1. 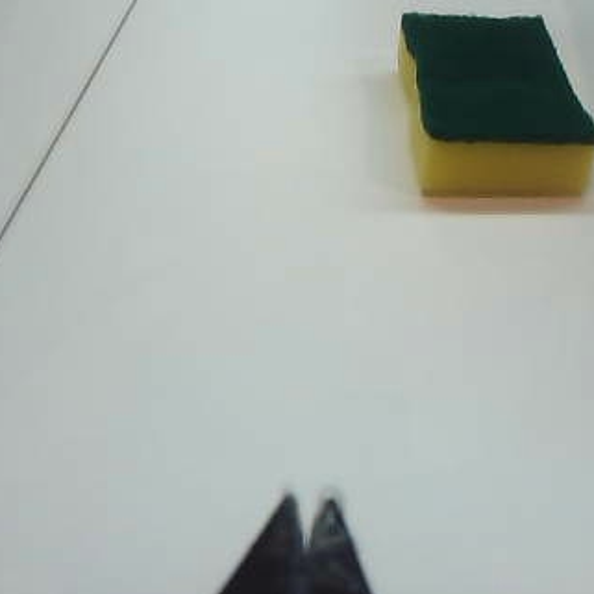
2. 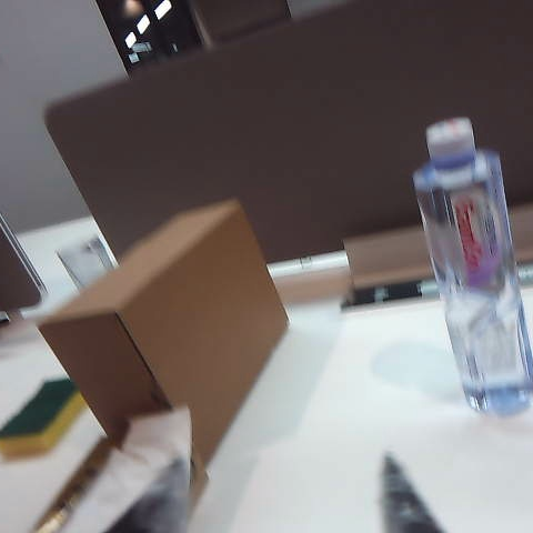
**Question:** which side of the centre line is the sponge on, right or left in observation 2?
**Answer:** left

